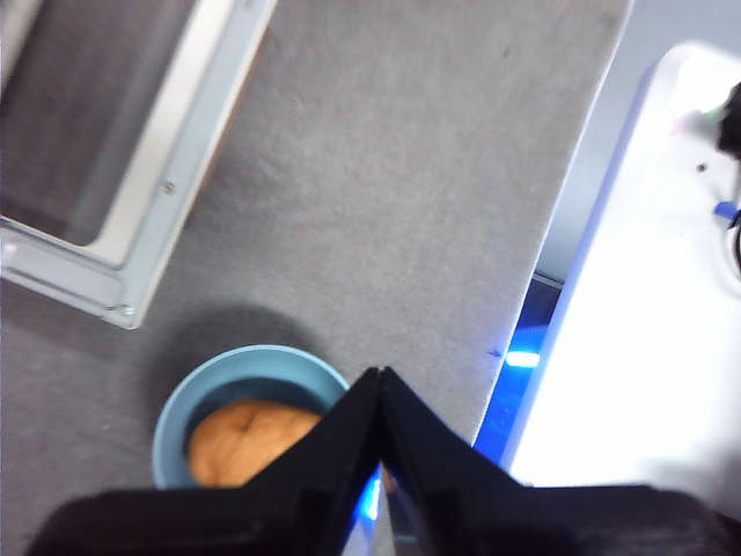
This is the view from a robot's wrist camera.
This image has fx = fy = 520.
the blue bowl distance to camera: 330 mm
